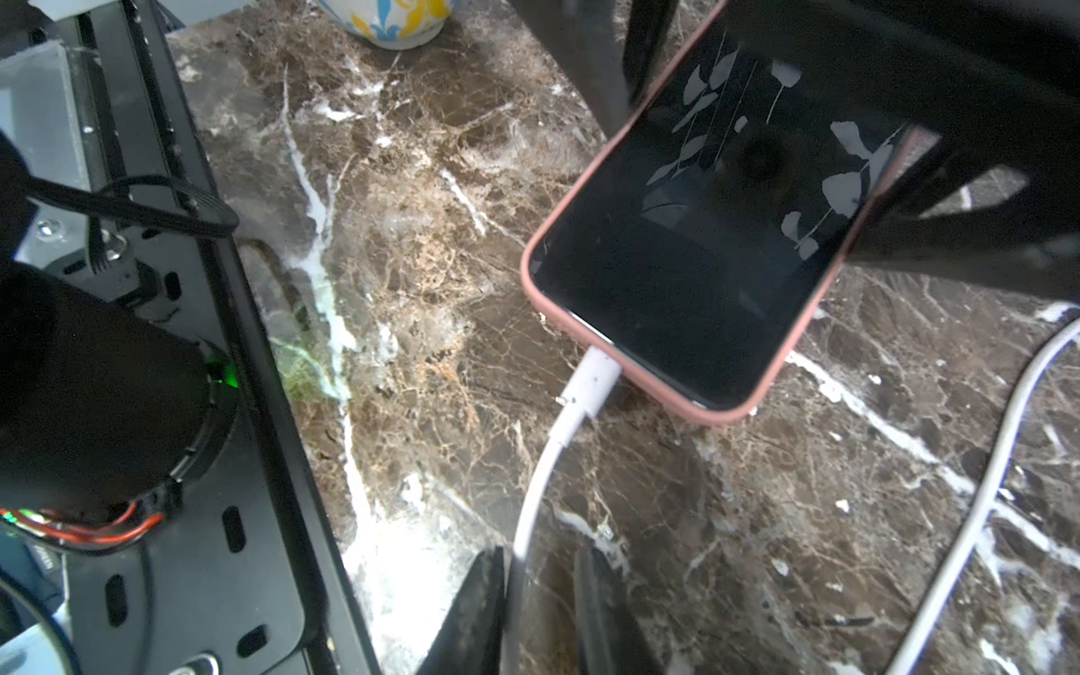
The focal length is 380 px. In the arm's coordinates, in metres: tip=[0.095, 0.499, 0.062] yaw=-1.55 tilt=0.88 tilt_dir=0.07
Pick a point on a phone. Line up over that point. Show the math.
Phone: at (684, 259)
Where the gripper would land: (542, 550)
Offset right in the image ≈ 0.040 m
Offset up in the image ≈ 0.068 m
Image right, in the arm's axes = (cos(yaw), sin(yaw)) = (cos(-1.55), sin(-1.55)) = (0.021, -1.000)
Image up, in the arm's axes = (-sin(yaw), cos(yaw)) = (1.000, 0.021)
Move = offset right · image right + offset up · image up = 0.040 · (0.021, -1.000) + 0.068 · (1.000, 0.021) = (0.069, -0.039) m
New position = tip + move = (0.095, 0.499) + (0.069, -0.039) = (0.164, 0.460) m
Distance to move = √(0.069² + (-0.039)²) = 0.079 m
Lined up before the move (within 0.02 m)? 0.079 ≥ 0.02, so no
